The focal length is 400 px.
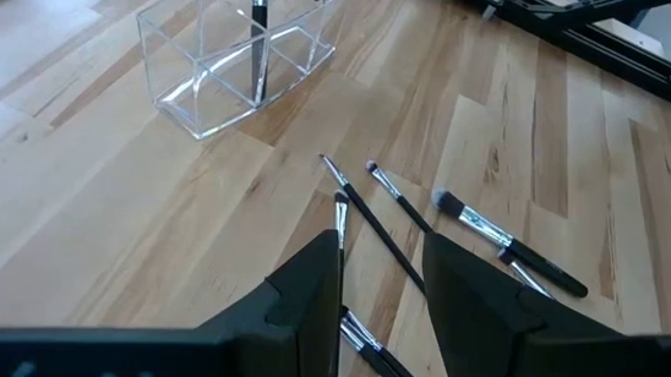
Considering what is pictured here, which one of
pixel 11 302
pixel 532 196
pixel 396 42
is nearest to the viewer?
pixel 11 302

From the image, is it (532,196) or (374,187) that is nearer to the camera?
(374,187)

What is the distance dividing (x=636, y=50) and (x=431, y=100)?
38.9 cm

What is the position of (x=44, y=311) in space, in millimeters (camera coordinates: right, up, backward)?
(-157, -66, -220)

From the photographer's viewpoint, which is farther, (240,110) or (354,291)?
(240,110)

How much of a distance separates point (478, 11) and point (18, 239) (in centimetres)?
55.2

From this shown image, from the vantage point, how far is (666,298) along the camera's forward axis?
335 millimetres

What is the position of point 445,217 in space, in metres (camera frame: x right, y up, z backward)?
(0.090, -0.024, -0.323)

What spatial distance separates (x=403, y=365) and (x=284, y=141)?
0.188 metres

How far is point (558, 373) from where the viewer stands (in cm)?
5.0

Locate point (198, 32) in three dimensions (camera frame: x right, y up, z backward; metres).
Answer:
(-0.126, 0.144, -0.369)

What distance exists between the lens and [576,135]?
43.4 cm

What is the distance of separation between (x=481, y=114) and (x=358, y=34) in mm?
159

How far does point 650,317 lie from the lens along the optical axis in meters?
0.319

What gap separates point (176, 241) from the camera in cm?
25.8

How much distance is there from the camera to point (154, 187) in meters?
0.275

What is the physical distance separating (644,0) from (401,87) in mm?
344

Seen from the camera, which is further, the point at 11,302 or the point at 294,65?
the point at 294,65

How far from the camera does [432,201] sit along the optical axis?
329 millimetres

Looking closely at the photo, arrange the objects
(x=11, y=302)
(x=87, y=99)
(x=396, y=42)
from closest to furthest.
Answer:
(x=11, y=302), (x=87, y=99), (x=396, y=42)

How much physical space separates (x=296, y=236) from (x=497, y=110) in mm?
273

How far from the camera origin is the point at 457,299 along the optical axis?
0.082 m

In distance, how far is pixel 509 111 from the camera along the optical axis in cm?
42.5
